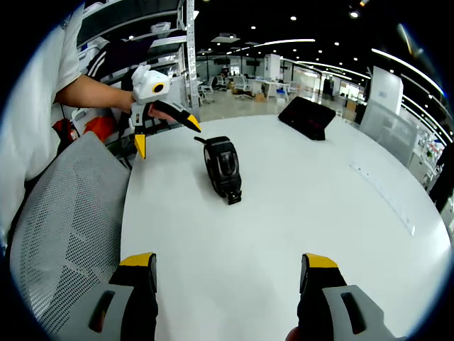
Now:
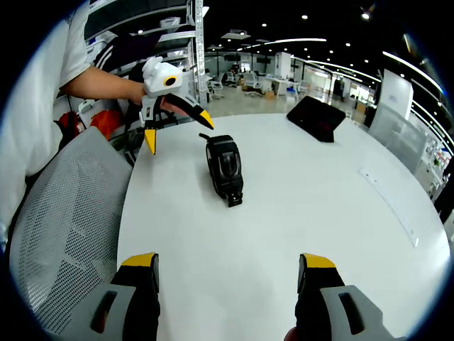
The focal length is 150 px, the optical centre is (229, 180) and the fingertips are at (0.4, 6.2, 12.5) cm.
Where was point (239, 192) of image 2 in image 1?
[237, 190]
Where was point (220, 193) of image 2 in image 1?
[219, 192]
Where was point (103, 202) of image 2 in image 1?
[102, 206]
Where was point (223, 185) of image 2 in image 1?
[222, 184]
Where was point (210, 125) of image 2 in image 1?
[198, 129]
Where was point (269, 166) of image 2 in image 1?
[264, 165]
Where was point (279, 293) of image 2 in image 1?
[279, 292]
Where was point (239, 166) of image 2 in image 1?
[237, 165]
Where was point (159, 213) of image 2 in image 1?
[159, 214]
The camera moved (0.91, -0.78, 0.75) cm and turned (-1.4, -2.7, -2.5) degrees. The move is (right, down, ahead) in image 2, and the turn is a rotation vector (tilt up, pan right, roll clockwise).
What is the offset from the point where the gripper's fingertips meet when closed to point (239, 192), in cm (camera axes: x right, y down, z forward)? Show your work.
Match in image 1: (237, 190)
Lens distortion: small
Corrected for the turn = (237, 190) rotated by (1.4, 2.7, 2.5) degrees = (244, 187)
Parallax in x = 244 − 239 = 5 px, too small to triangulate
Depth ≈ 24.1 cm
Right of the camera ≈ 1.5 cm
Down from the camera ≈ 2.1 cm
From the fingertips = (right, down, depth) − fingertips = (1.5, 2.1, 24.1) − (0.4, 6.2, 12.5) = (1.1, -4.1, 11.6) cm
Would the fingertips close on that exact spot? no
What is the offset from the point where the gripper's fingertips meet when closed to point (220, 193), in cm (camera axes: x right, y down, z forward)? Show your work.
Match in image 1: (219, 192)
Lens distortion: small
Corrected for the turn = (219, 192) rotated by (1.4, 2.7, 2.5) degrees = (226, 188)
Parallax in x = 226 − 220 = 6 px, too small to triangulate
Depth ≈ 24.3 cm
Right of the camera = (x − centre x) × depth ÷ focal length = (220 − 229) × 24.3 ÷ 150 = -1.5 cm
Down from the camera = (y − centre y) × depth ÷ focal length = (193 − 180) × 24.3 ÷ 150 = 2.1 cm
From the fingertips = (right, down, depth) − fingertips = (-1.5, 2.1, 24.3) − (0.4, 6.2, 12.5) = (-1.9, -4.1, 11.8) cm
Would the fingertips close on that exact spot? no
